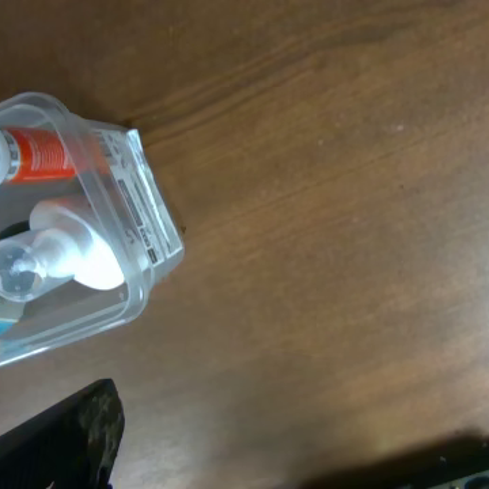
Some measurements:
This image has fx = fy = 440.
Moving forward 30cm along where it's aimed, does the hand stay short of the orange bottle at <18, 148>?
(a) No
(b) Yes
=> a
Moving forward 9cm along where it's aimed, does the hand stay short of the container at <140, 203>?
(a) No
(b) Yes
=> b
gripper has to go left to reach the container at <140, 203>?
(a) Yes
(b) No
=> a
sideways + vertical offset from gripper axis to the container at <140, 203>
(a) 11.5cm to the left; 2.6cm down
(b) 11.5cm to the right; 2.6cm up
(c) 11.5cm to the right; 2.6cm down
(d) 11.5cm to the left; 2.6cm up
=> a
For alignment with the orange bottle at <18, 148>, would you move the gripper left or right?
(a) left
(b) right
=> a
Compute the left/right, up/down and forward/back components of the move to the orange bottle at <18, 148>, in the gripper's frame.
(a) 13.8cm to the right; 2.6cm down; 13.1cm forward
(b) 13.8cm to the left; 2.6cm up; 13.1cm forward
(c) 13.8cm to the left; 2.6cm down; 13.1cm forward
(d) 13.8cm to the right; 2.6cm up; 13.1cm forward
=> b
